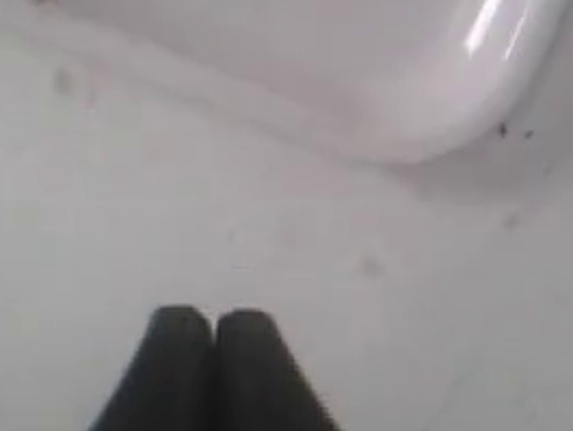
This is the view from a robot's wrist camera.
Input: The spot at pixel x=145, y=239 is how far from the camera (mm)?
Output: About 221 millimeters.
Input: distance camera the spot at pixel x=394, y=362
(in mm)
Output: Around 234 millimeters.
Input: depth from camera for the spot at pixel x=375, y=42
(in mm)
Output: Around 224 millimeters.
